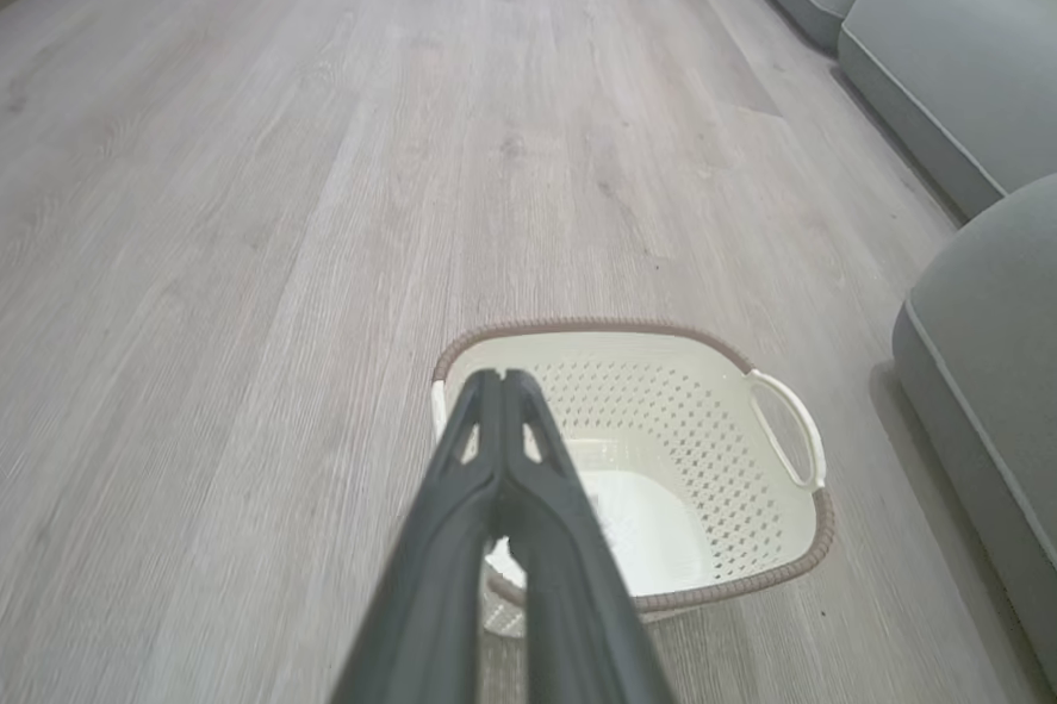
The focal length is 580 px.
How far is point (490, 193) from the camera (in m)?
0.908
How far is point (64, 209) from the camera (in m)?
0.697
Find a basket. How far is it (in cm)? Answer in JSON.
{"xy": [715, 517], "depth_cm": 55.9}
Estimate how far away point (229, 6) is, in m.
1.144
